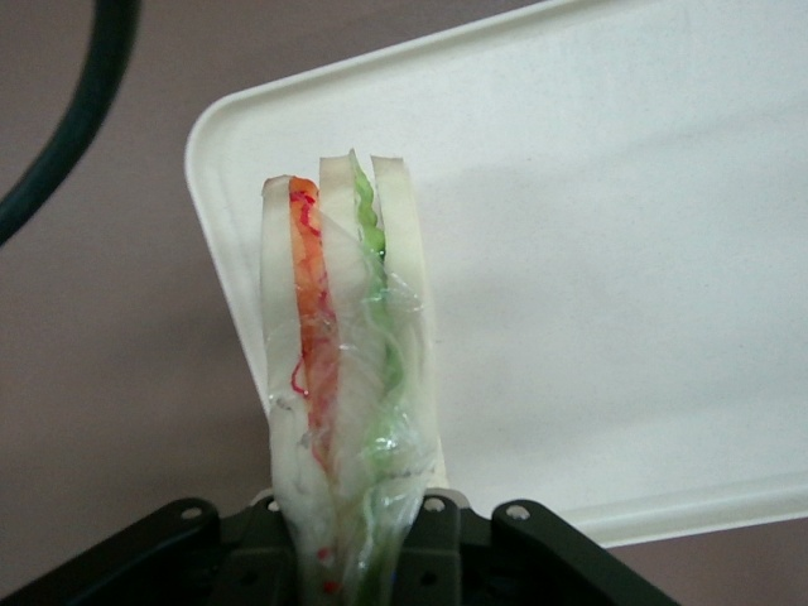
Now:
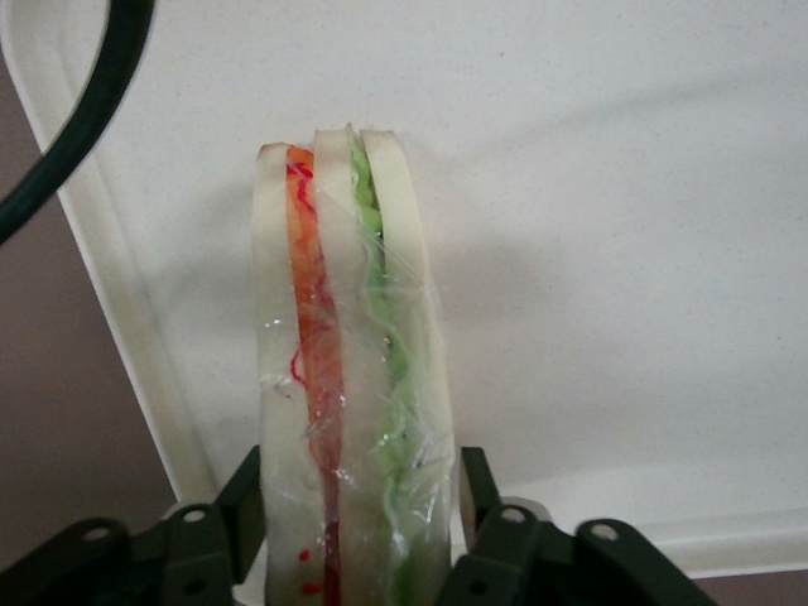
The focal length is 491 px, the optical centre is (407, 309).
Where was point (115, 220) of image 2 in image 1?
[254, 281]
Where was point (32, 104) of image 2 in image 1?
[202, 205]
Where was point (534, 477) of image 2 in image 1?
[568, 461]
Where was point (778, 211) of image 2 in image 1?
[731, 255]
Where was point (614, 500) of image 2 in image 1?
[630, 476]
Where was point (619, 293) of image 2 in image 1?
[623, 318]
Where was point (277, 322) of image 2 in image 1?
moved
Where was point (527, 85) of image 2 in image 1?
[549, 177]
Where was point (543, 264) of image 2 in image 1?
[566, 300]
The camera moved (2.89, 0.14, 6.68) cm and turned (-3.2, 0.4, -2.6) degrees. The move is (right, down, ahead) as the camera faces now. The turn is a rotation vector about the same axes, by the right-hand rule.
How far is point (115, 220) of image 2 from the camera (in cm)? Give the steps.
Match in image 1: (254, 281)
Lens distortion: small
Without the rotation = (254, 281) rotated by (3.2, -0.4, 2.6) degrees = (251, 246)
Shift in x = 251 − 115 = 136 px
Pixels from centre = 251 − 407 = -156 px
Depth = (focal length × move right − pixels from centre × move ahead) / shift = (491 × 2.89 − (-156) × 6.68) / 136 = (1418.99 − (-1042.08)) / 136 = 2461.07 / 136 = 18.1 cm
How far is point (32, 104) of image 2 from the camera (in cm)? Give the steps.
Match in image 1: (202, 205)
Lens distortion: small
Without the rotation = (202, 205) rotated by (3.2, -0.4, 2.6) degrees = (201, 166)
Shift in x = 201 − 32 = 169 px
Pixels from centre = 201 − 407 = -206 px
Depth = (focal length × move right − pixels from centre × move ahead) / shift = (491 × 2.89 − (-206) × 6.68) / 169 = (1418.99 − (-1376.08)) / 169 = 2795.07 / 169 = 16.5 cm
